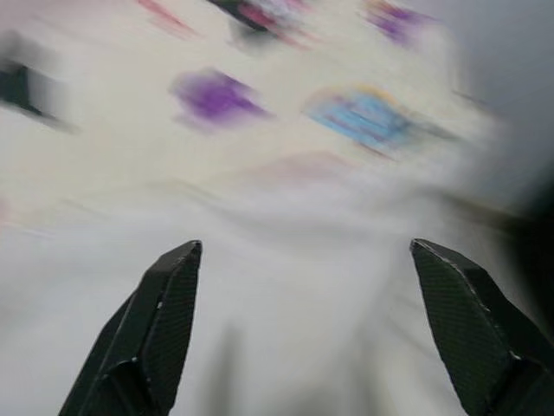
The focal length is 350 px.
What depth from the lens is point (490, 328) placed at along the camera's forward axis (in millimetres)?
72

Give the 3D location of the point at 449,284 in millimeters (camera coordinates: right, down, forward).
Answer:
(44, 20, 88)

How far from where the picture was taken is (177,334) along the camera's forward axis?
8.4 centimetres

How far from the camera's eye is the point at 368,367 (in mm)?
257

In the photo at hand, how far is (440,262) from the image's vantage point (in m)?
0.09

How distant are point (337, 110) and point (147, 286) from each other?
0.37 m

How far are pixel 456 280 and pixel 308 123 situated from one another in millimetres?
331

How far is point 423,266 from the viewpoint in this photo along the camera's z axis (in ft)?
0.35

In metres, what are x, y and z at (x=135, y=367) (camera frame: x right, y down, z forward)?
(-0.026, 0.030, 0.065)

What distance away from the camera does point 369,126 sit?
402 mm

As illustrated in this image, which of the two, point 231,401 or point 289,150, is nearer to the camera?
point 231,401

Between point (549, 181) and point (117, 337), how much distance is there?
1047 millimetres

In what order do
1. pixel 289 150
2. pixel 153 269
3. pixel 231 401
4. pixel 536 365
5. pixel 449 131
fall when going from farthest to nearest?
pixel 449 131
pixel 289 150
pixel 231 401
pixel 153 269
pixel 536 365

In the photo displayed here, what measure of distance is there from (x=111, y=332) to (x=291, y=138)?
12.78 inches

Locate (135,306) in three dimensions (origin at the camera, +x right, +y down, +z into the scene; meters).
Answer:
(-0.031, 0.022, 0.076)

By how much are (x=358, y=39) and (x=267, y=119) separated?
0.21 m

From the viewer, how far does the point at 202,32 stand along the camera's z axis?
466 millimetres

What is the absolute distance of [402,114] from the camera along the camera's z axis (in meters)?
0.42

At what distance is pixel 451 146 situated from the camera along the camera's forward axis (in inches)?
17.53

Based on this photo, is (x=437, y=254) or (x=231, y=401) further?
(x=231, y=401)

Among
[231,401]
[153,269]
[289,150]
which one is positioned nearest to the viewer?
[153,269]

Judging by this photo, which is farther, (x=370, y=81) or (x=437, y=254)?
(x=370, y=81)

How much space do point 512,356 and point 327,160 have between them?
0.30m
